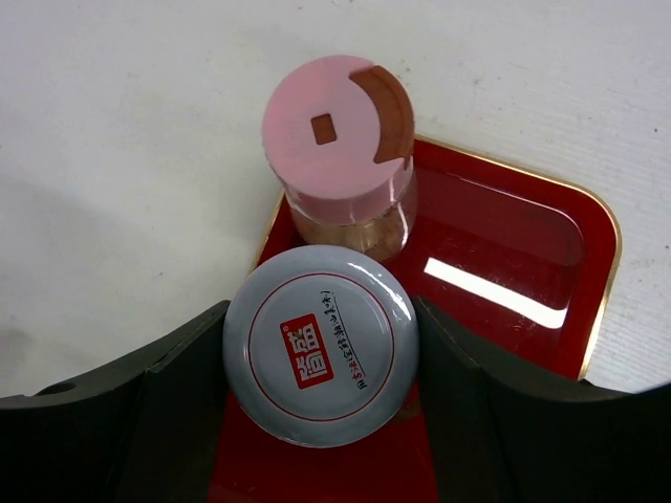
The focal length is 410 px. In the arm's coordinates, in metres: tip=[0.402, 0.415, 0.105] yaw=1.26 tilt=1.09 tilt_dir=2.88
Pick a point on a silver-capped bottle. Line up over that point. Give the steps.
Silver-capped bottle: at (321, 346)
Spot straight below the gripper: (323, 308)
Gap right in the image ≈ 0.003 m
Gap up in the image ≈ -0.013 m
Image right, in the arm's axes = (cos(yaw), sin(yaw)) = (cos(1.26), sin(1.26)) = (0.306, 0.952)
Image up, in the arm's axes = (-sin(yaw), cos(yaw)) = (-0.952, 0.306)
Move = gap right × image right + gap up × image up = 0.003 × (0.306, 0.952) + (-0.013) × (-0.952, 0.306) = (0.013, -0.001) m
New position = tip + move = (0.402, 0.415) + (0.013, -0.001) = (0.415, 0.414) m
Length of the move = √(0.013² + (-0.001)²) = 0.013 m
Lined up to begin with (within 0.02 m)? 0.013 < 0.02, so yes
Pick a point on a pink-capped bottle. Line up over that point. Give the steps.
Pink-capped bottle: at (338, 135)
Spot straight below the gripper: (323, 308)
Gap right in the image ≈ 0.009 m
Gap up in the image ≈ 0.047 m
Image right, in the arm's axes = (cos(yaw), sin(yaw)) = (cos(1.26), sin(1.26)) = (0.306, 0.952)
Image up, in the arm's axes = (-sin(yaw), cos(yaw)) = (-0.952, 0.306)
Move = gap right × image right + gap up × image up = 0.009 × (0.306, 0.952) + 0.047 × (-0.952, 0.306) = (-0.042, 0.023) m
New position = tip + move = (0.402, 0.415) + (-0.042, 0.023) = (0.360, 0.438) m
Length of the move = √((-0.042)² + 0.023²) = 0.048 m
Lined up to begin with (within 0.02 m)? 0.048 ≥ 0.02, so no
